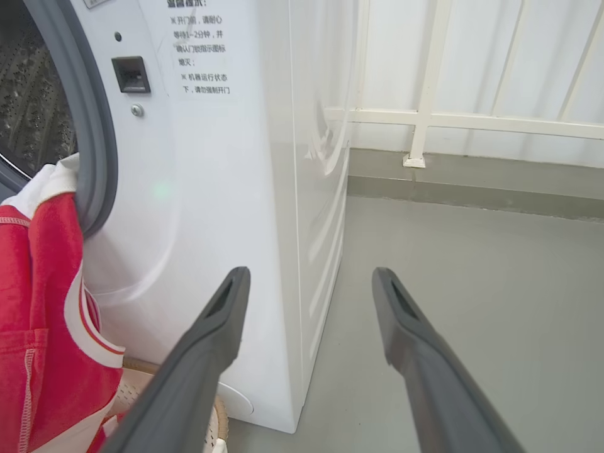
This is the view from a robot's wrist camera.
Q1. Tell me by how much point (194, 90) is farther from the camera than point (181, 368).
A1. Around 121 mm deeper.

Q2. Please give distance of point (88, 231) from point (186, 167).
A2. It comes to 172 mm.

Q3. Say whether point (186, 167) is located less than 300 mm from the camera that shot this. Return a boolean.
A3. True

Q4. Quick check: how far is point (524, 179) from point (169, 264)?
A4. About 1144 mm apart.

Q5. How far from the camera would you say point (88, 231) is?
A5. Around 310 mm.

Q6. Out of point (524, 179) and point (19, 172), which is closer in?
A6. point (19, 172)

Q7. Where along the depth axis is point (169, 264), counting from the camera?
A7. I'd estimate 277 mm.

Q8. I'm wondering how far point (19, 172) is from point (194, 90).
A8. Straight line: 401 mm.

